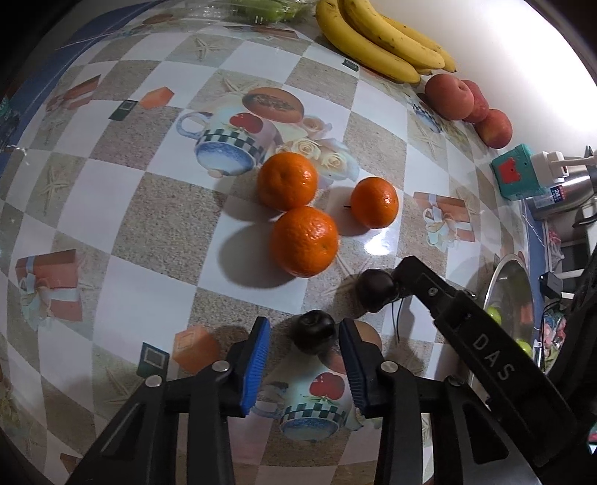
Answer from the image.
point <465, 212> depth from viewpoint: 21.1 cm
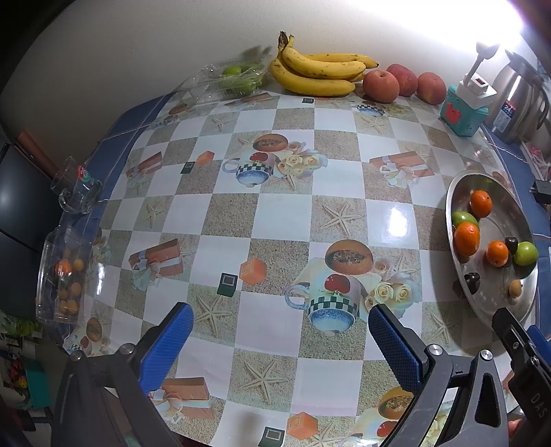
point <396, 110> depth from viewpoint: 29.7 cm
